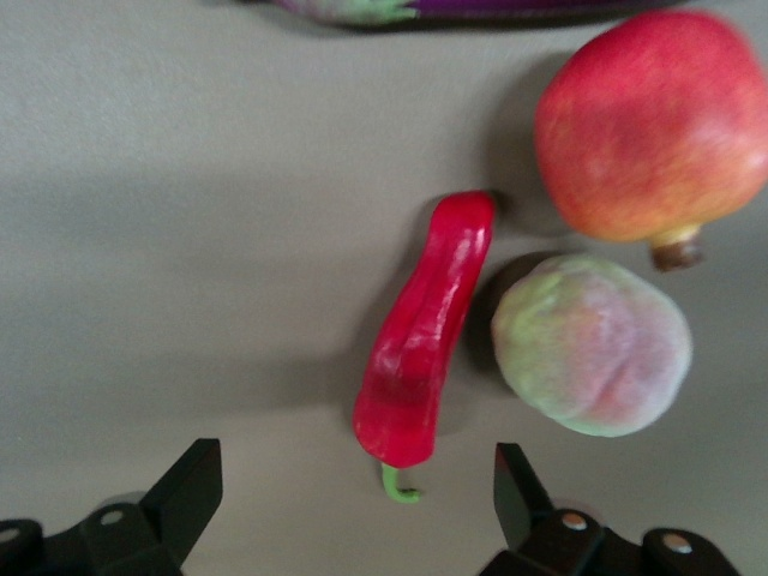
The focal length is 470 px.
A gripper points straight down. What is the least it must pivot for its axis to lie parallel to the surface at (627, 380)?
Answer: approximately 82°
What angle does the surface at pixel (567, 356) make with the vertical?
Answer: approximately 57°
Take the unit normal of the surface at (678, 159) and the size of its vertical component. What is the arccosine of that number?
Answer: approximately 20°
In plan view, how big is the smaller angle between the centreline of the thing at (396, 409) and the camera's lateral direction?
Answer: approximately 81°
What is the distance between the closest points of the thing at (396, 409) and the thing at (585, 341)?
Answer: approximately 1.1 centimetres
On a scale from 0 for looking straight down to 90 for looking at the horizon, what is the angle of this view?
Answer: approximately 20°
